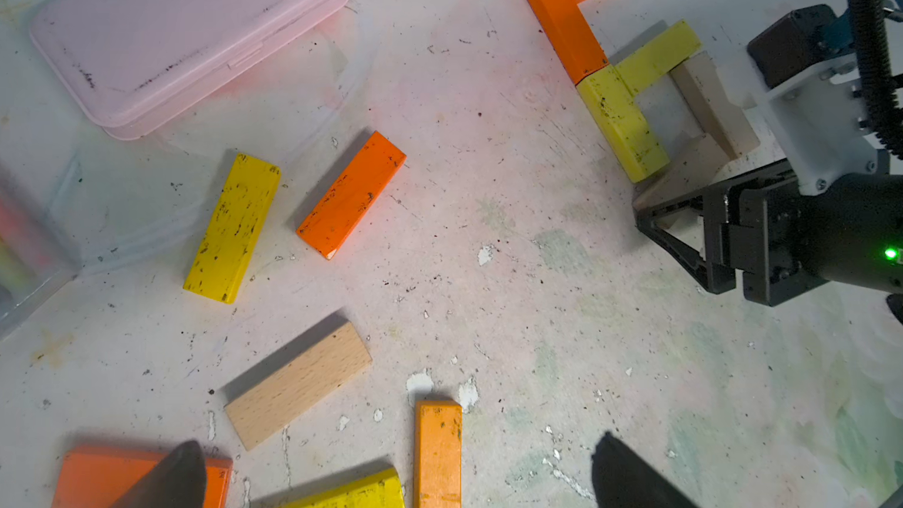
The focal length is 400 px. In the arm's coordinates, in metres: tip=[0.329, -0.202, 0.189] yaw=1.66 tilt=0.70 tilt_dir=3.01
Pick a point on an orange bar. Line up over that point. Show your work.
Orange bar: pixel (439, 415)
Where the gripper would land: (352, 363)
Gap right in the picture: about 0.056 m
Gap up in the picture: about -0.031 m
Picture right, in the arm's axes = (cos(yaw), sin(yaw)) = (cos(1.66), sin(1.66)) = (-0.089, 0.996)
Picture up, in the arm's axes = (-sin(yaw), cos(yaw)) = (-0.996, -0.089)
Move = gap right * picture right + gap up * picture up = 0.056 * (-0.089, 0.996) + (-0.031) * (-0.996, -0.089) = (0.026, 0.059) m
Goal = tip + move = (0.329, -0.202) + (0.026, 0.059) = (0.355, -0.143) m
Distance to move = sqrt(0.026^2 + 0.059^2) = 0.064 m
Lined up already (within 0.02 m)? 0.064 >= 0.02, so no
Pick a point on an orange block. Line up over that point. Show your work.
Orange block: pixel (349, 197)
Where the gripper would land: (352, 363)
Gap right in the picture: about -0.005 m
Gap up in the picture: about 0.100 m
Picture right, in the arm's axes = (cos(yaw), sin(yaw)) = (cos(1.66), sin(1.66)) = (-0.089, 0.996)
Picture up, in the arm's axes = (-sin(yaw), cos(yaw)) = (-0.996, -0.089)
Move = gap right * picture right + gap up * picture up = -0.005 * (-0.089, 0.996) + 0.100 * (-0.996, -0.089) = (-0.099, -0.014) m
Goal = tip + move = (0.329, -0.202) + (-0.099, -0.014) = (0.230, -0.216) m
Distance to move = sqrt((-0.099)^2 + (-0.014)^2) = 0.100 m
Lined up already (within 0.02 m)? 0.100 >= 0.02, so no
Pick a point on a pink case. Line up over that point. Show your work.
Pink case: pixel (158, 30)
Where the gripper would land: (352, 363)
Gap right in the picture: about -0.128 m
Gap up in the picture: about 0.192 m
Picture right, in the arm's axes = (cos(yaw), sin(yaw)) = (cos(1.66), sin(1.66)) = (-0.089, 0.996)
Picture up, in the arm's axes = (-sin(yaw), cos(yaw)) = (-0.996, -0.089)
Move = gap right * picture right + gap up * picture up = -0.128 * (-0.089, 0.996) + 0.192 * (-0.996, -0.089) = (-0.180, -0.145) m
Goal = tip + move = (0.329, -0.202) + (-0.180, -0.145) = (0.149, -0.347) m
Distance to move = sqrt((-0.180)^2 + (-0.145)^2) = 0.231 m
Lined up already (within 0.02 m)? 0.231 >= 0.02, so no
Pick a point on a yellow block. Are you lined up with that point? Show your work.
Yellow block: pixel (232, 234)
Where the gripper would land: (352, 363)
Gap right in the picture: about -0.079 m
Gap up in the picture: about 0.075 m
Picture right, in the arm's axes = (cos(yaw), sin(yaw)) = (cos(1.66), sin(1.66)) = (-0.089, 0.996)
Picture up, in the arm's axes = (-sin(yaw), cos(yaw)) = (-0.996, -0.089)
Move = gap right * picture right + gap up * picture up = -0.079 * (-0.089, 0.996) + 0.075 * (-0.996, -0.089) = (-0.068, -0.085) m
Goal = tip + move = (0.329, -0.202) + (-0.068, -0.085) = (0.261, -0.287) m
Distance to move = sqrt((-0.068)^2 + (-0.085)^2) = 0.109 m
Lined up (within 0.02 m)? 0.109 >= 0.02, so no
